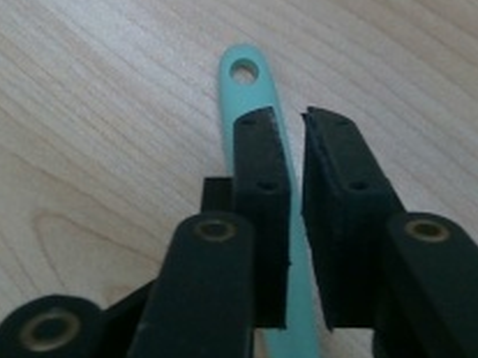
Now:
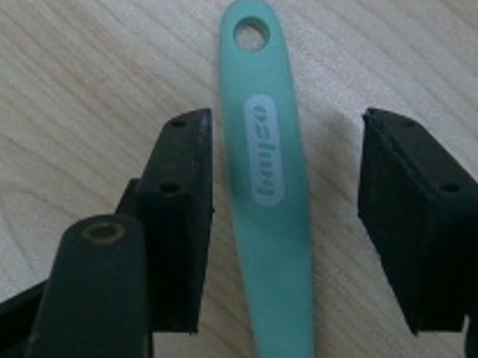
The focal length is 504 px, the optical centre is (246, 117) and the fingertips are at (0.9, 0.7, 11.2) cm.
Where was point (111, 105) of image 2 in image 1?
[131, 138]
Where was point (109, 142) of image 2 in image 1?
[130, 169]
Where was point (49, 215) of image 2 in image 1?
[78, 235]
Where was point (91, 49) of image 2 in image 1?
[113, 94]
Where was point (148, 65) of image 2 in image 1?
[161, 104]
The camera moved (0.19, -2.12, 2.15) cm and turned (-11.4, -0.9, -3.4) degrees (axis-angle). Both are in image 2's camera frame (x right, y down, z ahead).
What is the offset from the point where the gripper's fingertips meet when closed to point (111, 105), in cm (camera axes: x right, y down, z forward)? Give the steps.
In image 1: (131, 138)
Lens distortion: small
Without the rotation = (131, 138) rotated by (11.4, 0.9, 3.4) degrees = (140, 30)
Parallax in y = 30 − 105 = -75 px
Pixels from centre = 30 − 117 = -87 px
Depth = (focal length × move down − pixels from centre × move ahead) ÷ parallax = (504 × (-2.12) − (-87) × 2.15) ÷ (-75) = (-1068.48 − (-187.05)) ÷ (-75) = -881.43 ÷ (-75) = 11.8 cm
Right of the camera = (x − centre x) × depth ÷ focal length = (111 − 246) × 11.8 ÷ 504 = -3.2 cm
Down from the camera = (y − centre y) × depth ÷ focal length = (105 − 117) × 11.8 ÷ 504 = -0.3 cm
From the fingertips = (right, down, depth) − fingertips = (-3.2, -0.3, 11.8) − (0.9, 0.7, 11.2) = (-4.1, -1.0, 0.6) cm
Between the fingers? maybe
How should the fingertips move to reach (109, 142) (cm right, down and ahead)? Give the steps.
In image 1: (130, 169)
Lens distortion: small
Without the rotation = (130, 169) rotated by (11.4, 0.9, 3.4) degrees = (138, 62)
Parallax in y = 62 − 142 = -80 px
Pixels from centre = 62 − 117 = -55 px
Depth = (focal length × move down − pixels from centre × move ahead) ÷ parallax = (504 × (-2.12) − (-55) × 2.15) ÷ (-80) = (-1068.48 − (-118.25)) ÷ (-80) = -950.23 ÷ (-80) = 11.9 cm
Right of the camera = (x − centre x) × depth ÷ focal length = (109 − 246) × 11.9 ÷ 504 = -3.2 cm
Down from the camera = (y − centre y) × depth ÷ focal length = (142 − 117) × 11.9 ÷ 504 = 0.6 cm
From the fingertips = (right, down, depth) − fingertips = (-3.2, 0.6, 11.9) − (0.9, 0.7, 11.2) = (-4.1, -0.1, 0.7) cm
Between the fingers? maybe
